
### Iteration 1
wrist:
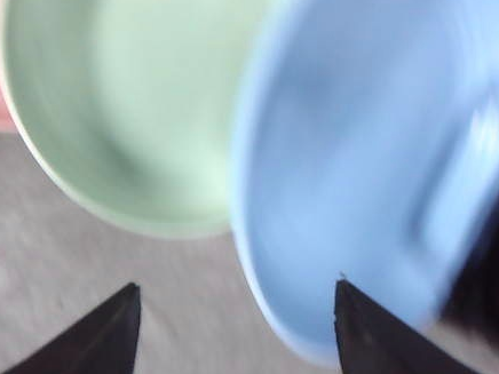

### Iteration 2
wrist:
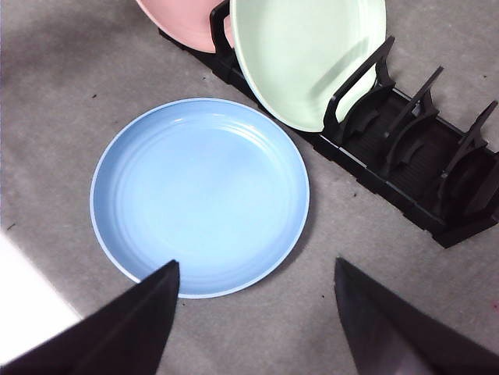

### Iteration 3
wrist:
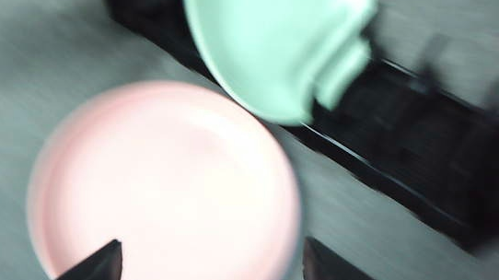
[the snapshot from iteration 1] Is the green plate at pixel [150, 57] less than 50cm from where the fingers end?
Yes
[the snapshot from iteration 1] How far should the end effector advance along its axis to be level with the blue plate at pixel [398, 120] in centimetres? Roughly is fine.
Around 14cm
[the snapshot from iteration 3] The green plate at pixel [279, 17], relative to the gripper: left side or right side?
Right
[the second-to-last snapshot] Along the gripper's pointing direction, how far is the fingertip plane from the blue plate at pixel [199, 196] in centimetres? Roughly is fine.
Around 21cm
